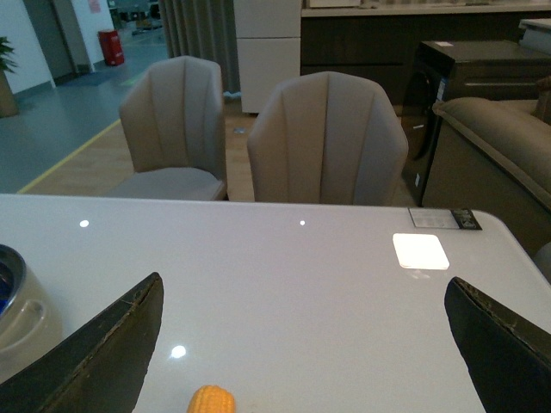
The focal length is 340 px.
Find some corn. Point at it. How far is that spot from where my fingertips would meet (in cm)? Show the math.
Where the fingertips would meet: at (302, 287), depth ≈ 10.0 cm
Corn: at (211, 399), depth ≈ 35.6 cm
Forward = object depth − fingertip depth = 35.6 − 10.0 = 25.6 cm
Right of the fingertips ≈ -7.5 cm
Down from the fingertips ≈ 17.6 cm
Total distance = √(forward² + right² + down²) = √(25.6² + (-7.5)² + 17.6²) = 32.0 cm
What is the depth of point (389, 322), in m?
0.523
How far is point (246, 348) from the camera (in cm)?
48.7
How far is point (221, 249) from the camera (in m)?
0.679
